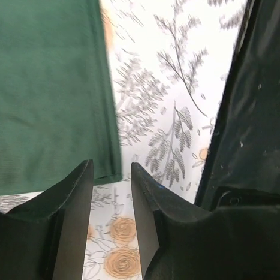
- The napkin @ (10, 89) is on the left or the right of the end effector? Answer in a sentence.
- Relative to the gripper, the napkin @ (10, 89) is on the left.
